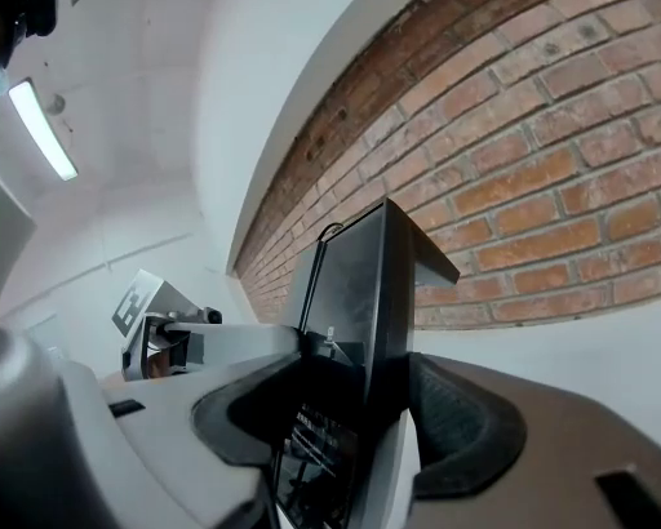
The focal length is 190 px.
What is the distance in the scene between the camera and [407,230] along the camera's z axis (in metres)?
0.101

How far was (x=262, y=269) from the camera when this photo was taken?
148.0 cm

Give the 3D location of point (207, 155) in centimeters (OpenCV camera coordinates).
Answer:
(-99.0, -84.3, 130.8)

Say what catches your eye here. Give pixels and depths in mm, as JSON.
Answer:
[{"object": "telephone", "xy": [359, 345], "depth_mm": 88}]

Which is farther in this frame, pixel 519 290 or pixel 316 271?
pixel 519 290

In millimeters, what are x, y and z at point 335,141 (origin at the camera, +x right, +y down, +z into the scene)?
(7, -358, 511)

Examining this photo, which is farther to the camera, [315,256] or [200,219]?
[200,219]

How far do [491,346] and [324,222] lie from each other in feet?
1.964

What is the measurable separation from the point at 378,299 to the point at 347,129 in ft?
1.749

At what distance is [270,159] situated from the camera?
2.093 feet

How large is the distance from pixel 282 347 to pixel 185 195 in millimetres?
3479

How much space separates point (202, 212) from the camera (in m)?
2.537

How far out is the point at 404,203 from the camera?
0.418 metres

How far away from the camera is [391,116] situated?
358 mm

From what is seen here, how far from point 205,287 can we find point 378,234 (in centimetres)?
298.5

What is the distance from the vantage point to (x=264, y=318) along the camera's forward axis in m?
2.125

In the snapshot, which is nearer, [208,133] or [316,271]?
[316,271]

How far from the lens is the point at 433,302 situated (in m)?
0.444
